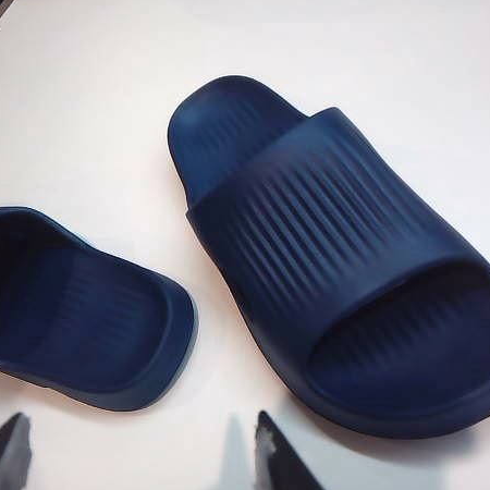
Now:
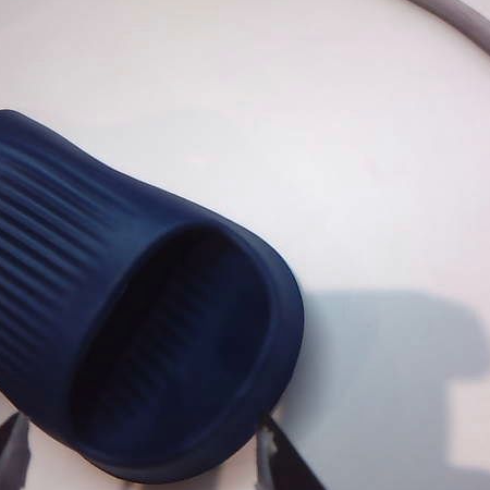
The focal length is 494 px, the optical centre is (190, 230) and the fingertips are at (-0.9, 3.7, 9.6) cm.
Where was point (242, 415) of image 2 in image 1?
[460, 411]
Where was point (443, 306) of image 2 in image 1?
out of view
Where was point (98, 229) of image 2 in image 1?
[386, 235]
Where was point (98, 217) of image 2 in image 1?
[388, 226]
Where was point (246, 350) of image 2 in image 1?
[481, 368]
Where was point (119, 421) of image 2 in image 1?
[342, 373]
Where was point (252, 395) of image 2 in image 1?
[478, 402]
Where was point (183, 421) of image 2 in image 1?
[405, 396]
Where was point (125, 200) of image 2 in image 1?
[414, 222]
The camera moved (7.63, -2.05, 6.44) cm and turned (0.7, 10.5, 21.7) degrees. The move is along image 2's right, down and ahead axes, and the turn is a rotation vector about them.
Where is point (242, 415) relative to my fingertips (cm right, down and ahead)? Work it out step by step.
Same point in image 1: (460, 411)
Lens distortion: small
With the camera's turn undone = (460, 411) rotated by (-0.7, -10.5, -21.7) degrees = (398, 314)
Parallax in x = 398 - 242 = 156 px
Pixels from centre = 398 - 190 = 208 px
Depth = (focal length · move right - pixels from centre · move ahead) / parallax = (494 · 7.63 - 208 · 6.44) / 156 = (3769.22 - 1339.52) / 156 = 2429.7 / 156 = 15.6 cm
Right of the camera = (x - centre x) · depth / focal length = (242 - 190) · 15.6 / 494 = 1.6 cm
Down from the camera = (y - centre y) · depth / focal length = (415 - 230) · 15.6 / 494 = 5.8 cm
Offset = (right, down, depth) - fingertips = (1.6, 5.8, 15.6) - (-0.9, 3.7, 9.6) = (2.5, 2.1, 6.0) cm
Between the fingers? no
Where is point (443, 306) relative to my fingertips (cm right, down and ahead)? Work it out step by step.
Same point in image 1: out of view, so can't triangulate
Estimated depth ≈ 16.3 cm
Right of the camera = (x - centre x) · depth / focal length = (443 - 190) · 16.3 / 494 = 8.3 cm
Down from the camera = (y - centre y) · depth / focal length = (306 - 230) · 16.3 / 494 = 2.5 cm
Offset = (right, down, depth) - fingertips = (8.3, 2.5, 16.3) - (-0.9, 3.7, 9.6) = (9.2, -1.2, 6.7) cm
Between the fingers? no
